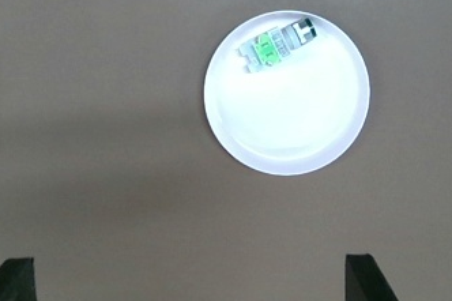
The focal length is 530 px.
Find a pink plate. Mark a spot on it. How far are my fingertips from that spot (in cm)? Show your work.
Where the fingertips would meet: pixel (190, 266), depth ~ 16.4 cm
Pink plate: pixel (289, 134), depth ~ 60.4 cm
Forward = object depth - fingertip depth = 60.4 - 16.4 = 44.0 cm
Right of the fingertips ~ 8.4 cm
Down from the fingertips ~ 0.9 cm
Total distance = sqrt(forward**2 + right**2 + down**2) = sqrt(44.0**2 + 8.4**2 + 0.9**2) = 44.8 cm
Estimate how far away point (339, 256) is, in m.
0.62
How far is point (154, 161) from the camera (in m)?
0.61
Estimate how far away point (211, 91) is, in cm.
59.2
